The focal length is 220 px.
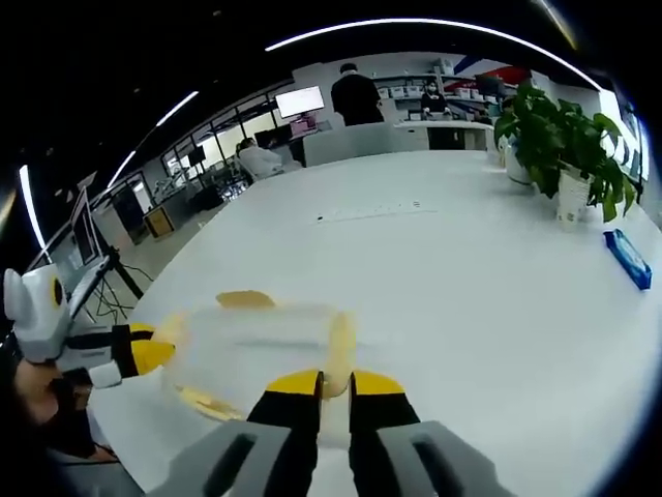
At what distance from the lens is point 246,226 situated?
1.851 ft

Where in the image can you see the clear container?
(253, 337)

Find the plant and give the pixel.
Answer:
[564, 140]

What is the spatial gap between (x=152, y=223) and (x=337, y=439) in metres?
5.19

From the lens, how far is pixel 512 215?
1.037 feet

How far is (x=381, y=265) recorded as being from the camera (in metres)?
0.30

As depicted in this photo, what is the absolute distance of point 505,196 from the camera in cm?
37.9

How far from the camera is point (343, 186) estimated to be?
24.01 inches

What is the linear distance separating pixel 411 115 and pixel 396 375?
4772 millimetres

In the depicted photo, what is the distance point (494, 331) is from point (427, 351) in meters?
0.08

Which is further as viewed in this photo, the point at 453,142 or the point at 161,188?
the point at 161,188

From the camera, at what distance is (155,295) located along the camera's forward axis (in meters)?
0.41

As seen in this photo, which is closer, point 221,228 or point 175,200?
point 221,228

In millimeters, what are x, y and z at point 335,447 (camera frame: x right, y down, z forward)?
(3, 155, 137)

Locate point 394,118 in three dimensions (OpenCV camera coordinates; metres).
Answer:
(0.759, -1.786, 2.131)

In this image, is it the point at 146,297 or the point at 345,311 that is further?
the point at 146,297

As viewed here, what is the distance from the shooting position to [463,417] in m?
0.13

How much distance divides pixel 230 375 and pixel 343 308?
0.16m

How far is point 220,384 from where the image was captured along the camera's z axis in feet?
0.65
